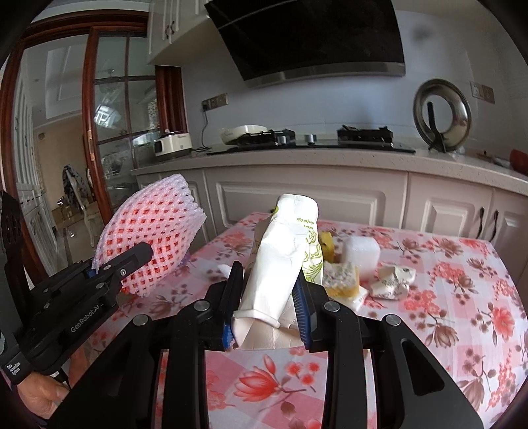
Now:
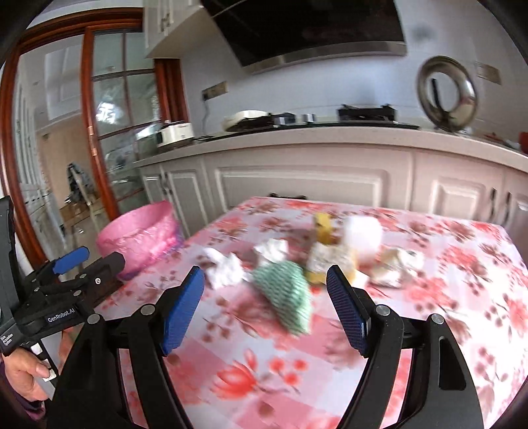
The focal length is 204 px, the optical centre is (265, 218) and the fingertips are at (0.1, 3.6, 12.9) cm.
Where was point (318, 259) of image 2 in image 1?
[326, 276]
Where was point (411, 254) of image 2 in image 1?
[405, 271]
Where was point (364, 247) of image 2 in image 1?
[364, 264]
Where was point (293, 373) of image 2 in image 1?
[308, 375]
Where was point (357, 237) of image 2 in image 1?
[357, 255]
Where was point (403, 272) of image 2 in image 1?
[399, 286]
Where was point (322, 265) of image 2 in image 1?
[329, 281]
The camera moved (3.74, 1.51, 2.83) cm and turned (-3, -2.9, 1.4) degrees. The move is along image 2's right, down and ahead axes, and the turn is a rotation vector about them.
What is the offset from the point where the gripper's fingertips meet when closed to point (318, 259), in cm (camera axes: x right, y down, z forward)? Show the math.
Same point in image 1: (326, 276)
Lens distortion: too large to triangulate
Estimated depth: about 25.6 cm
Right of the camera: about 6.8 cm
Down from the camera: about 5.4 cm
From the fingertips = (right, down, depth) - fingertips = (6.8, 5.4, 25.6) - (0.1, 3.6, 12.9) = (6.7, 1.8, 12.7) cm
Would the fingertips close on that exact spot? no
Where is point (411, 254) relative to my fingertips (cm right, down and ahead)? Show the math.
Same point in image 1: (405, 271)
Lens distortion: too large to triangulate
Estimated depth: about 22.4 cm
Right of the camera: about 19.9 cm
Down from the camera: about 5.0 cm
From the fingertips = (right, down, depth) - fingertips = (19.9, 5.0, 22.4) - (0.1, 3.6, 12.9) = (19.8, 1.4, 9.5) cm
Would the fingertips close on that exact spot? no
